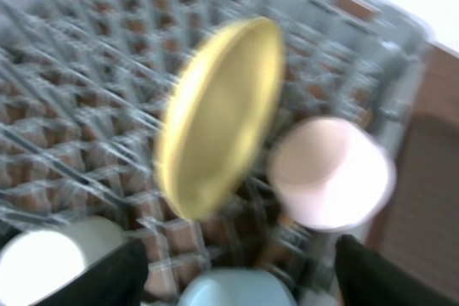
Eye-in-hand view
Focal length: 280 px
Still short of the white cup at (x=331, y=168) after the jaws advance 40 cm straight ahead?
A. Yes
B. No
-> B. No
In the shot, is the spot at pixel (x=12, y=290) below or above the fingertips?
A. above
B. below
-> B. below
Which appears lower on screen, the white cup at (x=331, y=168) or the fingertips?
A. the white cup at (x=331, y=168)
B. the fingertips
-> B. the fingertips
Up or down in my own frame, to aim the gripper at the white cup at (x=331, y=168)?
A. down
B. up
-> A. down
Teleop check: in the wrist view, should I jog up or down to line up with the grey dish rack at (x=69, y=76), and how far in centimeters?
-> Up 0.6 cm.
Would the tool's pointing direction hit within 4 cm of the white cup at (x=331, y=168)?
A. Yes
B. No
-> B. No
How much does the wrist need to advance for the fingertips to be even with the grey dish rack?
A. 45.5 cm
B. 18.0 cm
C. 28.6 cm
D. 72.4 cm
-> C. 28.6 cm
